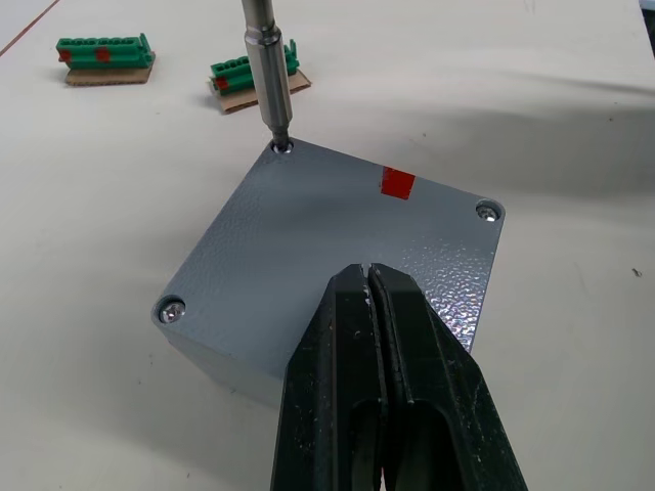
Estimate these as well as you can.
the spot at column 46, row 469 depth from viewpoint: 10.4 cm
deeper object, the spot at column 228, row 121 vs the lid @ column 307, row 247: The spot at column 228, row 121
estimated 3D distance, the lid @ column 307, row 247 to the spot at column 228, row 121: 10.7 cm
